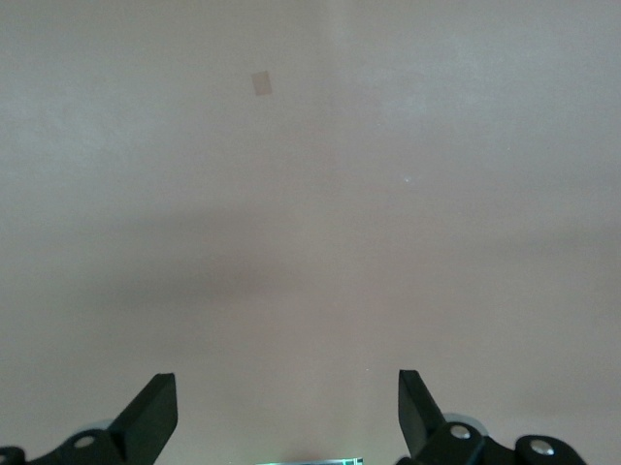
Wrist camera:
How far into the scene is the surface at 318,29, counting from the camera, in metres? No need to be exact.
~0.50 metres.
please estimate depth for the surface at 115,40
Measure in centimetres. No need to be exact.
~50 centimetres.
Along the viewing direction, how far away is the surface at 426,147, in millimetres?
~535 millimetres.
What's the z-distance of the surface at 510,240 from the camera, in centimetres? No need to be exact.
~57 centimetres.
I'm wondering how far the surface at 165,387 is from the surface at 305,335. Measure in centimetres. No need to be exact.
~48 centimetres.
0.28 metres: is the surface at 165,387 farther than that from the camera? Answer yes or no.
No.
